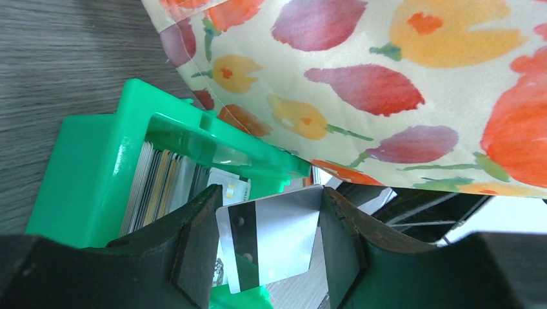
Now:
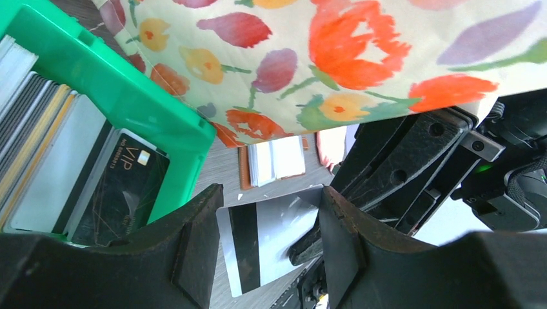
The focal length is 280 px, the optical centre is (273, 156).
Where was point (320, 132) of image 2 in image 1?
hidden
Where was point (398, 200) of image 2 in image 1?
hidden
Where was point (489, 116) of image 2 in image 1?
out of view
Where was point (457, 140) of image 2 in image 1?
out of view
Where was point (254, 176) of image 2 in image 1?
[318, 174]
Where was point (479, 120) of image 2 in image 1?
out of view
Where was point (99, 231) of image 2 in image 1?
hidden
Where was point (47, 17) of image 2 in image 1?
[173, 117]
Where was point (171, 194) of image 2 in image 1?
hidden
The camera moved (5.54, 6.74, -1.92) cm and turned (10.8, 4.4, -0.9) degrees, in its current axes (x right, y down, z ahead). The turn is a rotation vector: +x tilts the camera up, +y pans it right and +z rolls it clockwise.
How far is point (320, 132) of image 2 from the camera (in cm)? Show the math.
In image 1: hidden, so can't triangulate
Depth ≈ 59.5 cm
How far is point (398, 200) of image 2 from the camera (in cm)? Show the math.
In image 1: hidden, so can't triangulate
Depth ≈ 18.2 cm
